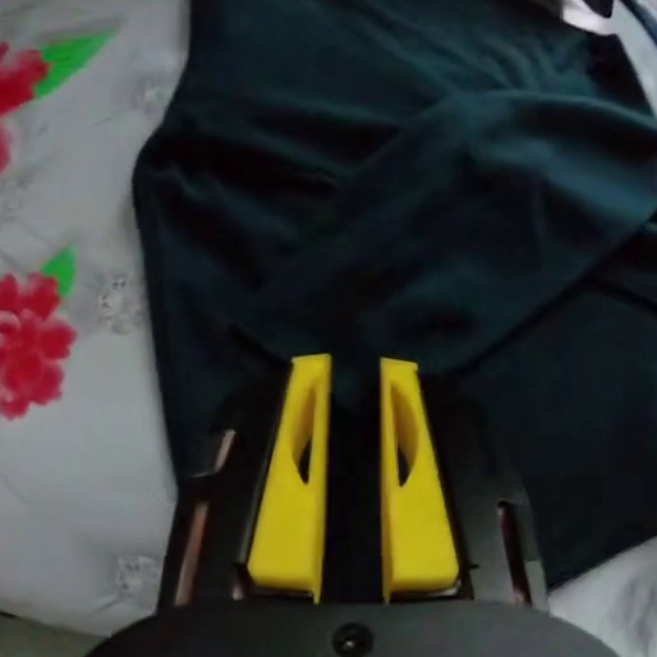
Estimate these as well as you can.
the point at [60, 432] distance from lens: 16.5 cm
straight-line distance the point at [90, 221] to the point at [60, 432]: 12.4 cm
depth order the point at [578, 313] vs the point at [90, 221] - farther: the point at [578, 313]
